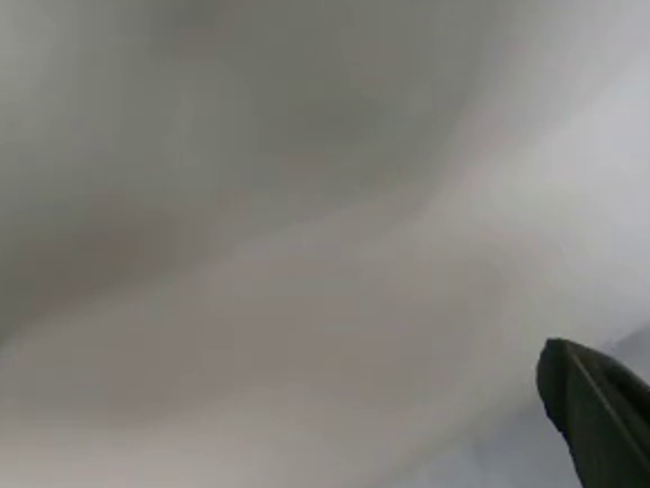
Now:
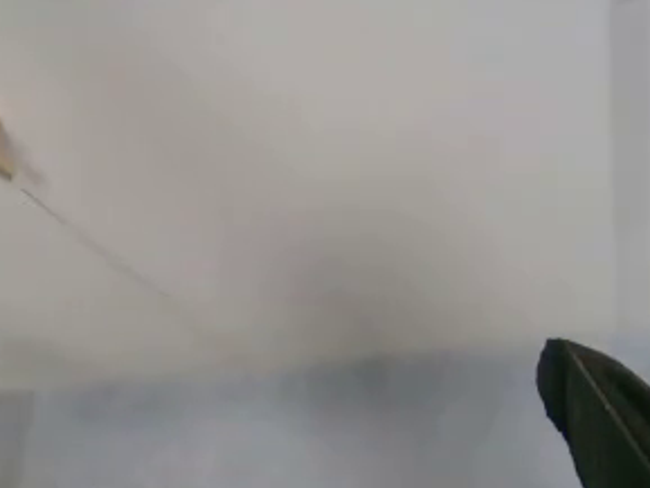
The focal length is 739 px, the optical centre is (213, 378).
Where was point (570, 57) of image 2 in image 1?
out of view
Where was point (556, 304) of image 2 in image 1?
out of view
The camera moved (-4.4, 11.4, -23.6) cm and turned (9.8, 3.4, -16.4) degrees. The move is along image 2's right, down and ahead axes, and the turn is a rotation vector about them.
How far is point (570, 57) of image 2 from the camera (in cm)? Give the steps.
In image 1: out of view, so can't triangulate
Depth by eye ≈ 35.4 cm
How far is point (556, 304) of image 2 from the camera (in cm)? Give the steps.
In image 1: out of view, so can't triangulate
Depth by eye ≈ 59.5 cm
